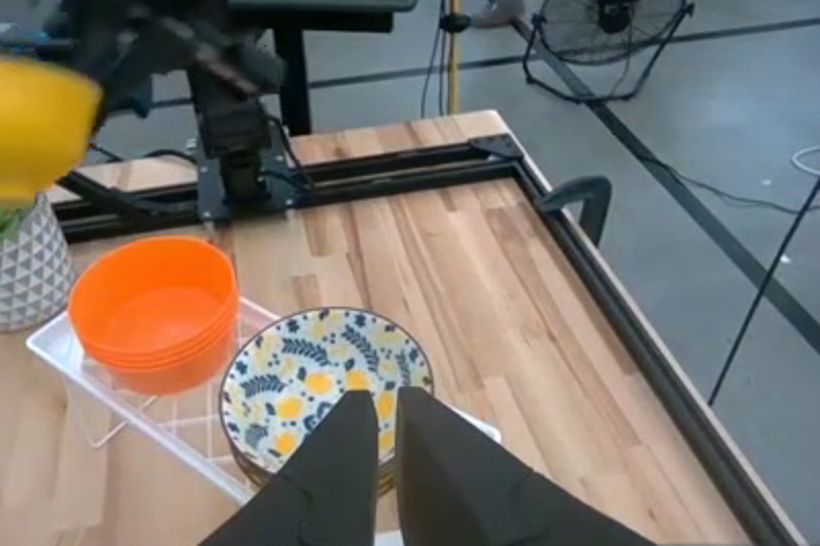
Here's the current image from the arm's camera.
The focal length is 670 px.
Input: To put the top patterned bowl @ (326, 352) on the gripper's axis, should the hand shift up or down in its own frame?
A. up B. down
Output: B.
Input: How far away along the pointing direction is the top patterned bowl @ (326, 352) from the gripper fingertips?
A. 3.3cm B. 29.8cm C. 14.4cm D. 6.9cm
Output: B.
